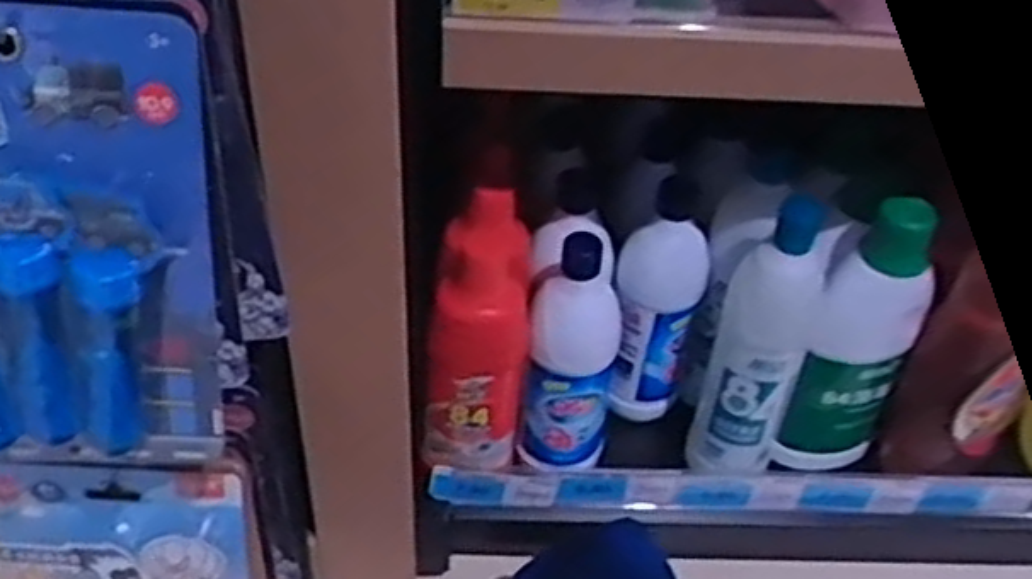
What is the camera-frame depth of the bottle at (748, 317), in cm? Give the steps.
Edges: (801, 193), (726, 472)
Physical size parallel to the image plane ≈ 20.4 cm
Size in pixels = √((801 - 726)² + (472 - 193)²) = 289 px
Focal length ≈ 1090 px
Distance from the camera = focal length × physical size / size in pixels = 1090 × 20.4 / 289 = 76.9 cm
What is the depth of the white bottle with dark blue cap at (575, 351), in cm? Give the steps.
Edges: (584, 231), (562, 471)
Physical size parallel to the image plane ≈ 17.1 cm
Size in pixels = √((584 - 562)² + (471 - 231)²) = 241 px
Distance from the camera = focal length × physical size / size in pixels = 1090 × 17.1 / 241 = 77.3 cm
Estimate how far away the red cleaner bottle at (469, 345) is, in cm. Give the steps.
Edges: (489, 188), (469, 467)
Physical size parallel to the image plane ≈ 19.5 cm
Size in pixels = √((489 - 469)² + (467 - 188)²) = 280 px
Distance from the camera = focal length × physical size / size in pixels = 1090 × 19.5 / 280 = 75.9 cm
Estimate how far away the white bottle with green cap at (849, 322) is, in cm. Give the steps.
Edges: (918, 197), (804, 469)
Physical size parallel to the image plane ≈ 21.2 cm
Size in pixels = √((918 - 804)² + (469 - 197)²) = 295 px
Distance from the camera = focal length × physical size / size in pixels = 1090 × 21.2 / 295 = 78.3 cm
